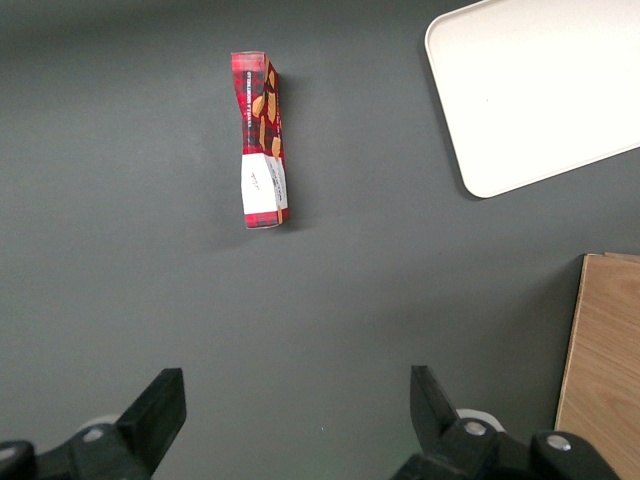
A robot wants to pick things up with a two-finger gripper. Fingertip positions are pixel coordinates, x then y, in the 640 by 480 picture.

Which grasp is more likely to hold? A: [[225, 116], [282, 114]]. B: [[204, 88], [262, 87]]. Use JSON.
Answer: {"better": "A", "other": "finger_hits_object"}

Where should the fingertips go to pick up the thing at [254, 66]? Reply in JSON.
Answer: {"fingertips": [[228, 156], [283, 152]]}

